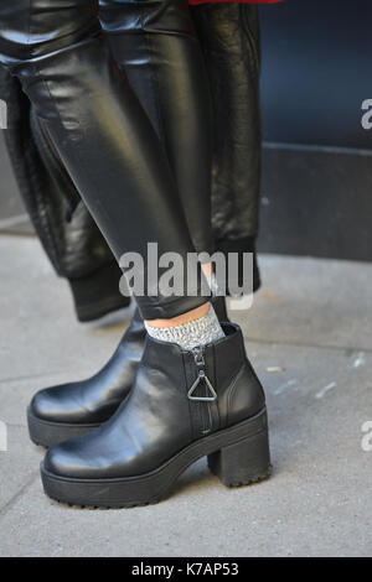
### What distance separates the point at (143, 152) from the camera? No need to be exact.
1.4 metres

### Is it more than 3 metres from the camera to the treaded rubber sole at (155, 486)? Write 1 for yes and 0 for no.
0

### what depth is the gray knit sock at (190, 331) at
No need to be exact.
1.4 metres

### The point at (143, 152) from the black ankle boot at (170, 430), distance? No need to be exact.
0.3 metres

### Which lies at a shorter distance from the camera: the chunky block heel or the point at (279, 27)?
The chunky block heel

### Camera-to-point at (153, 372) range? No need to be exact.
1.4 metres

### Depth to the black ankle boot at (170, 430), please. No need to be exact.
1.4 metres

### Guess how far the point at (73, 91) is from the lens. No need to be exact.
1.3 metres

